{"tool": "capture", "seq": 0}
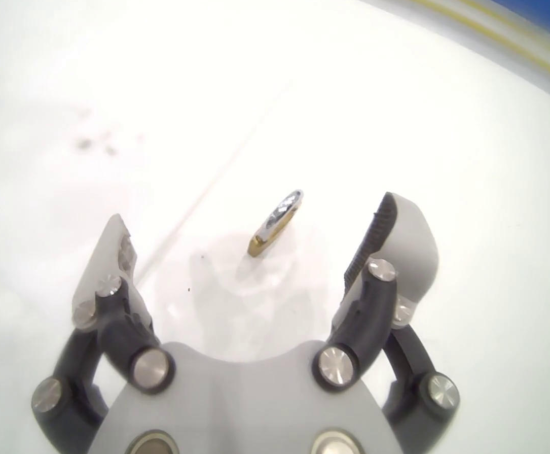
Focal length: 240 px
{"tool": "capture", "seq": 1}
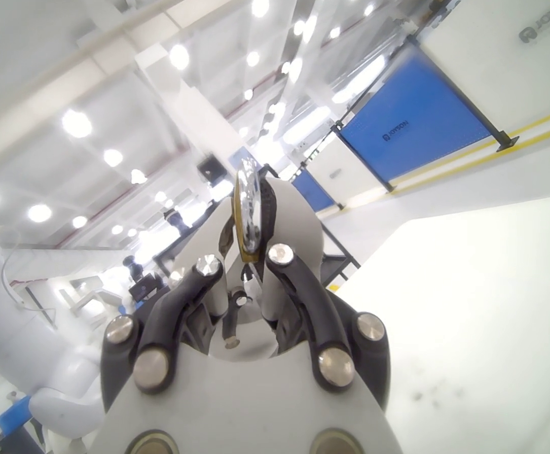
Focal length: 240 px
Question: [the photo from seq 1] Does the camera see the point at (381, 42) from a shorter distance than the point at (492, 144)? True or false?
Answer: false

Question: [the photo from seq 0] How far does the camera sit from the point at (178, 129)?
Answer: I'd say 21.2cm.

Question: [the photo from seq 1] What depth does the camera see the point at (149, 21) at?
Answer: Estimated at 214.1cm.

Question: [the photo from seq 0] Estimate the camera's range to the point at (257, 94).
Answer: About 23.8cm from the camera.

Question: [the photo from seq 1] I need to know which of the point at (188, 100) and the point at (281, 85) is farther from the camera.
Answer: Probably the point at (281, 85).

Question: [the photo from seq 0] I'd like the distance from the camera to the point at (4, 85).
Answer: The depth is 19.2cm.

